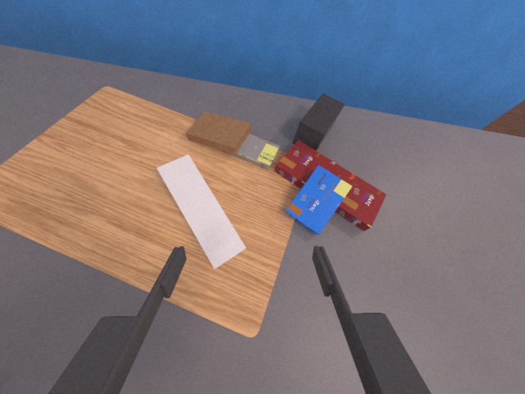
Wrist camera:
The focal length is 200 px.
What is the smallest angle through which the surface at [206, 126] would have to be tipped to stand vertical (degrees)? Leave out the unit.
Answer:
81
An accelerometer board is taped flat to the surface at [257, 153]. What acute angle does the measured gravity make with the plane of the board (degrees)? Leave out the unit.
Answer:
90
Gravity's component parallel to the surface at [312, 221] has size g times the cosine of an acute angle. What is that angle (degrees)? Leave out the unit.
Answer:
70
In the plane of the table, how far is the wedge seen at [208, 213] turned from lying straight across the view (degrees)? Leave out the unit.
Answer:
55
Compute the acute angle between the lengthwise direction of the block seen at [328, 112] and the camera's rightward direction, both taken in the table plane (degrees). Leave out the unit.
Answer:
58
